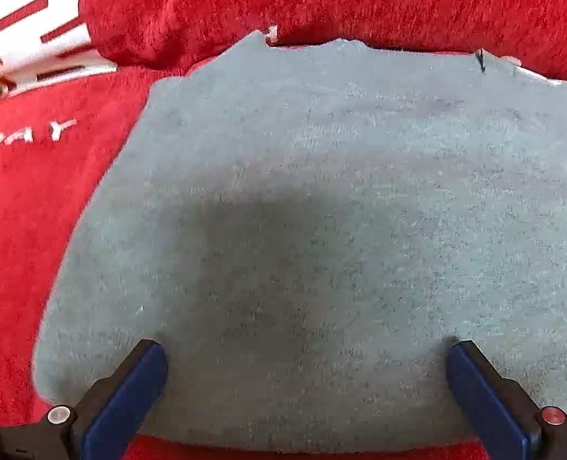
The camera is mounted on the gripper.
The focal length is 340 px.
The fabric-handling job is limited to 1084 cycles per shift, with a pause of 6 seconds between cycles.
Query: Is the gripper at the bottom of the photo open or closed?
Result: The gripper is open.
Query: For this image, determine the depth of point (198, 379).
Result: Approx. 11.2 centimeters.
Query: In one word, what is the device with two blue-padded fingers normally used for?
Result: Grasping
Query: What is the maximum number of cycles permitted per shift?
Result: 1084 cycles
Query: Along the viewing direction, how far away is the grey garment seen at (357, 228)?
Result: Approx. 13.7 centimeters.
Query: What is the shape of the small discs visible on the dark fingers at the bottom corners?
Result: Round, like circles.
